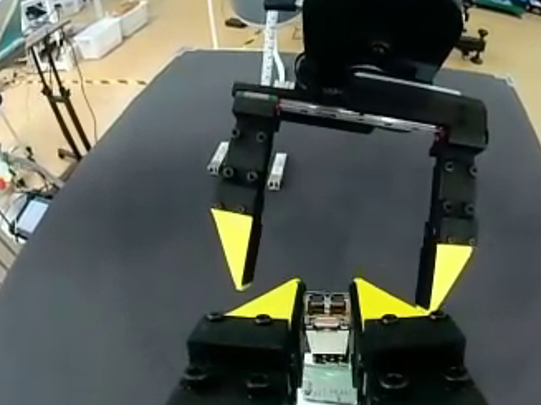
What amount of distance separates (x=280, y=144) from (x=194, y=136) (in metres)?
0.13

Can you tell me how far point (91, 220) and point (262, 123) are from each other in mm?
332

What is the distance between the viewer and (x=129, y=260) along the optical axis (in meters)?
0.37

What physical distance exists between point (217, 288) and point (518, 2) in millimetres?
3884

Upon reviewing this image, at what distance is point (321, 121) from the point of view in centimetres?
18.1

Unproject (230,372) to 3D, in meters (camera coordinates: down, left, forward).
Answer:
(0.042, 0.011, 0.078)

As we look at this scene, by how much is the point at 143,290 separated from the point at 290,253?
0.523 ft

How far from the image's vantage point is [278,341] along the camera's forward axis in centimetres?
8.1

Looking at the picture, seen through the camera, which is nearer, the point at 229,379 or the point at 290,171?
the point at 229,379

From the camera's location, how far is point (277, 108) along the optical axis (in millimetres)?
173

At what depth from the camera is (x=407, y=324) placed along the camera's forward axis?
0.273 ft

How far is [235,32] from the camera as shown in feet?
8.38

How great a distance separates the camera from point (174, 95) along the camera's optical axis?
568mm

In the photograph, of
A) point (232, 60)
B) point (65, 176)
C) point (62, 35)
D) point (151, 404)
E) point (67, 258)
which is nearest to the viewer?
point (151, 404)

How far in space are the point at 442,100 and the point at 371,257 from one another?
8.42 inches

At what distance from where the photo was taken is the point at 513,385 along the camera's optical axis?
8.75 inches

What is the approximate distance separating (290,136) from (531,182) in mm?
335

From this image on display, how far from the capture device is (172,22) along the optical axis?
2.89 metres

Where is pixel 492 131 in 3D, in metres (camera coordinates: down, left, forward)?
(-0.100, -0.323, 0.431)

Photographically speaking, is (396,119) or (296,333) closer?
(296,333)

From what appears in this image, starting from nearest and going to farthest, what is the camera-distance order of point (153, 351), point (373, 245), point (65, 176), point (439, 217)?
point (439, 217) < point (153, 351) < point (373, 245) < point (65, 176)

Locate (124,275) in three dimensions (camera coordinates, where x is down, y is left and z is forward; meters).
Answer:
(0.082, 0.161, 0.354)

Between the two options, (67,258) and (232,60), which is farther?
(232,60)
